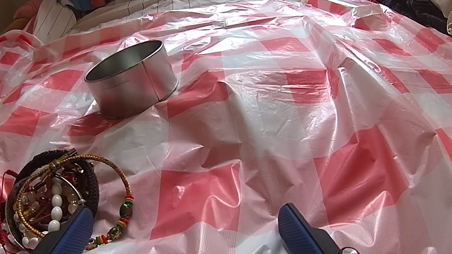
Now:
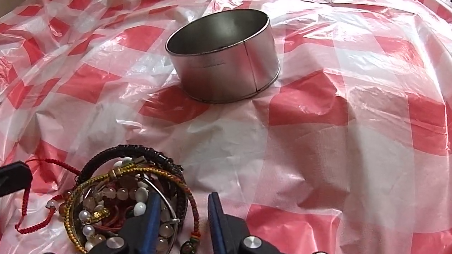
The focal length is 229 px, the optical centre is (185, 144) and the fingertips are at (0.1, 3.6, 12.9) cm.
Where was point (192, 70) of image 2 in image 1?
[105, 91]
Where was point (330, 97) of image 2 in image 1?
[212, 84]
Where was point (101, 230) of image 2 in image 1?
[33, 223]
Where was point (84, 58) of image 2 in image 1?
[18, 102]
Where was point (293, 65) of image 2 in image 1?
[187, 76]
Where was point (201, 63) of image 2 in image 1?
[111, 84]
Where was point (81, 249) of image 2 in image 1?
[18, 243]
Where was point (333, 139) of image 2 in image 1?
[218, 110]
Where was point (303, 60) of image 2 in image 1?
[194, 69]
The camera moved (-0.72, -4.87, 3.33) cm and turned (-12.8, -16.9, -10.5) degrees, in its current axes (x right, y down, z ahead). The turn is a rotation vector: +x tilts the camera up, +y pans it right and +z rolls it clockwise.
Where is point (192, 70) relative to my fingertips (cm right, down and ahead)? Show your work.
Same point in image 1: (105, 91)
Lens distortion: small
Without the rotation = (105, 91) rotated by (12.8, 16.9, 10.5) degrees = (188, 29)
Shift in y = 29 − 70 = -41 px
Pixels from centre = 29 − 144 = -115 px
Depth = (focal length × move down − pixels from centre × move ahead) / shift = (229 × (-4.87) − (-115) × 3.33) / (-41) = (-1115.23 − (-382.95)) / (-41) = -732.28 / (-41) = 17.9 cm
Right of the camera ≈ 0.6 cm
Down from the camera ≈ -6.0 cm
Offset = (right, down, depth) − fingertips = (0.6, -6.0, 17.9) − (0.1, 3.6, 12.9) = (0.5, -9.6, 5.0) cm
Would the fingertips close on that exact spot? no
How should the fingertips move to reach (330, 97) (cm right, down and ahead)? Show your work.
Same point in image 1: (212, 84)
Lens distortion: too large to triangulate
Depth ≈ 12.8 cm
Right of the camera ≈ 9.6 cm
Down from the camera ≈ -3.1 cm
Offset = (right, down, depth) − fingertips = (9.6, -3.1, 12.8) − (0.1, 3.6, 12.9) = (9.5, -6.7, -0.1) cm
Would the fingertips close on that exact spot? no
